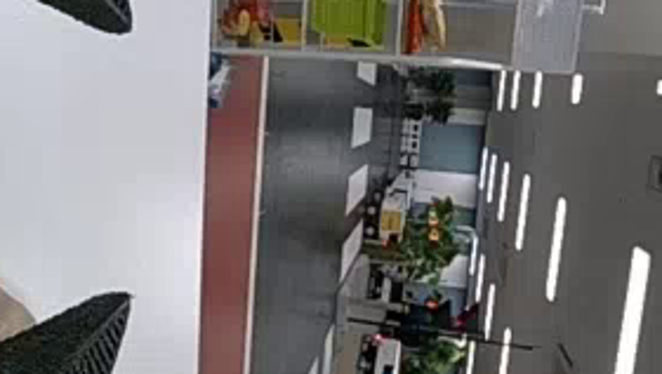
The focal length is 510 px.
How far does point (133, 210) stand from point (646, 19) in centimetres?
209.9

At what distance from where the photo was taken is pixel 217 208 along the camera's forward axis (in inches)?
103.17

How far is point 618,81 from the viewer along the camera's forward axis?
15.819 feet

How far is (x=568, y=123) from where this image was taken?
6.43 metres

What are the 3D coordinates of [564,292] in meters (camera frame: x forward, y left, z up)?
(5.888, -2.683, -1.216)

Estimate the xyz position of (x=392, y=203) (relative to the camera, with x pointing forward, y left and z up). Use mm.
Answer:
(9464, -1132, -295)

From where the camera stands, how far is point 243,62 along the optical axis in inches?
108.58

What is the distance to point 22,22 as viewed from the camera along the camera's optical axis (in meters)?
0.28

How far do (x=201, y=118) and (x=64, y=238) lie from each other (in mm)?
208

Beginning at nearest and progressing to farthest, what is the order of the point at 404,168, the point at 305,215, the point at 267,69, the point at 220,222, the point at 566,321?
the point at 220,222
the point at 267,69
the point at 305,215
the point at 566,321
the point at 404,168

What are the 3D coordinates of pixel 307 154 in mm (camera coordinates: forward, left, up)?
(4454, 204, 292)

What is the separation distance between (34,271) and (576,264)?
607.4cm

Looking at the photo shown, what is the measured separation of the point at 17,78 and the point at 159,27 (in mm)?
155

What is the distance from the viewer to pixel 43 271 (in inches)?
12.83

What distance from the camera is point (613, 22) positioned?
6.237 feet

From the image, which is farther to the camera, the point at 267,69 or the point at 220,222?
the point at 267,69

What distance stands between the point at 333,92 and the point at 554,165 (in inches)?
138.59

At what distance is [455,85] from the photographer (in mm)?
13049

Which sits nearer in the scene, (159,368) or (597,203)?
(159,368)

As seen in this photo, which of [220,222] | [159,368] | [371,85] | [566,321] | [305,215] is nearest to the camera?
[159,368]

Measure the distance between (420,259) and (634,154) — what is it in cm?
559.8

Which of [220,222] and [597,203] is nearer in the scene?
[220,222]

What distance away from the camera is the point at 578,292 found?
17.668 feet
